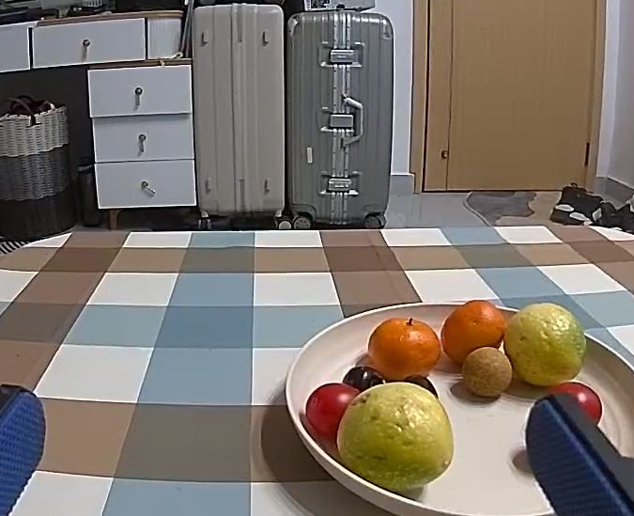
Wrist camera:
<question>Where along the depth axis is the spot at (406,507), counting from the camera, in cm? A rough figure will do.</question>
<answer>21 centimeters</answer>
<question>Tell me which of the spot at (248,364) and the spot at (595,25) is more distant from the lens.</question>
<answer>the spot at (595,25)</answer>
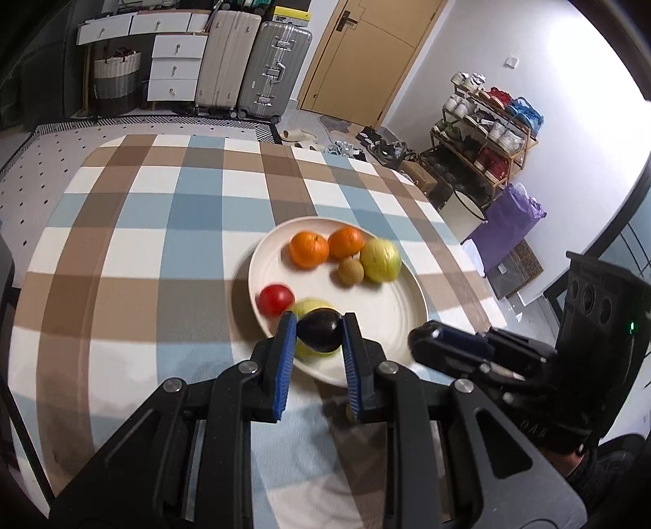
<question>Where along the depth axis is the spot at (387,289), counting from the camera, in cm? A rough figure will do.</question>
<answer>29 centimeters</answer>
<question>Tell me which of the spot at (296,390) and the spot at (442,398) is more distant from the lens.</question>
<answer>the spot at (296,390)</answer>
